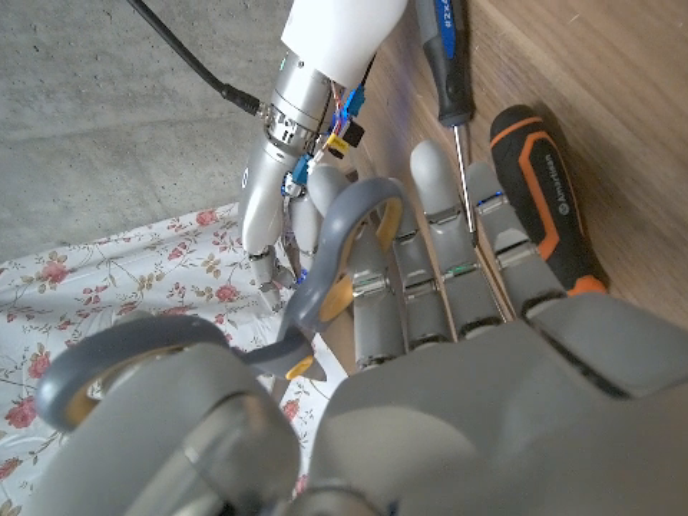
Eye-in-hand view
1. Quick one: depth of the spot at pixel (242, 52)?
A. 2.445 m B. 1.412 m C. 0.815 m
C.
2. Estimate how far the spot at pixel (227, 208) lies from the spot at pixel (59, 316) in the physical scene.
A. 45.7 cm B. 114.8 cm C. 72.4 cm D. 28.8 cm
A.
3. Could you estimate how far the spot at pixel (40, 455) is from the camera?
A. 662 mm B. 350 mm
A.
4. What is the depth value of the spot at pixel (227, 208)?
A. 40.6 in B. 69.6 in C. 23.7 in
A.
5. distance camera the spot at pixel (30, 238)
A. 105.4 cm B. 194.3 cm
A.
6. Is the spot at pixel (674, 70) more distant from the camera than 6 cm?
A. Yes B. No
A.
